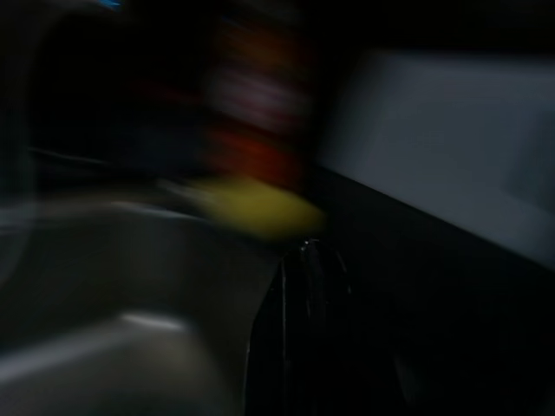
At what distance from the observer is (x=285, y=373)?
0.067 metres

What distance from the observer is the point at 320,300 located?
0.264 ft

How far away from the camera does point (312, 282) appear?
0.280ft
